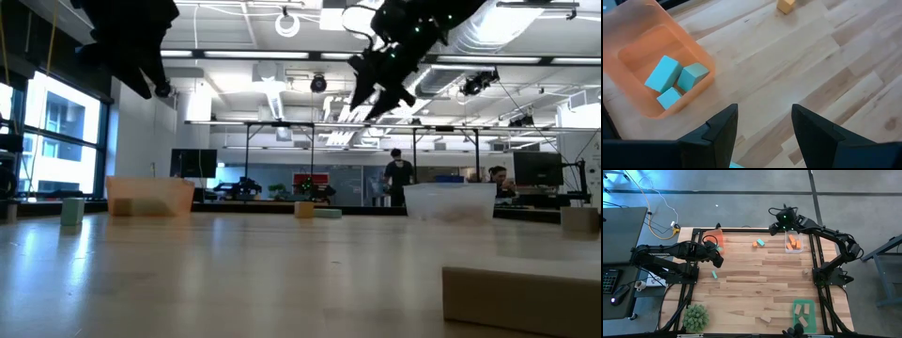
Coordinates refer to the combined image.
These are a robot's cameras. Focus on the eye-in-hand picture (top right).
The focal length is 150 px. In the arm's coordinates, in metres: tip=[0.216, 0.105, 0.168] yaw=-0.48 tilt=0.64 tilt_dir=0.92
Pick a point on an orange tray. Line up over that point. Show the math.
Orange tray: at (647, 56)
Spot straight below the gripper: (747, 122)
Gap right in the picture ≈ -0.197 m
Gap up in the picture ≈ 0.125 m
Picture right, in the arm's axes = (cos(yaw), sin(yaw)) = (cos(-0.48), sin(-0.48)) = (0.887, -0.462)
Picture up, in the arm's axes = (-sin(yaw), cos(yaw)) = (0.462, 0.887)
Move = gap right * picture right + gap up * picture up = -0.197 * (0.887, -0.462) + 0.125 * (0.462, 0.887) = (-0.117, 0.202) m
Goal = tip + move = (0.216, 0.105) + (-0.117, 0.202) = (0.099, 0.307) m
Distance to move = sqrt((-0.117)^2 + 0.202^2) = 0.233 m
Lined up already (within 0.02 m)? 0.233 >= 0.02, so no
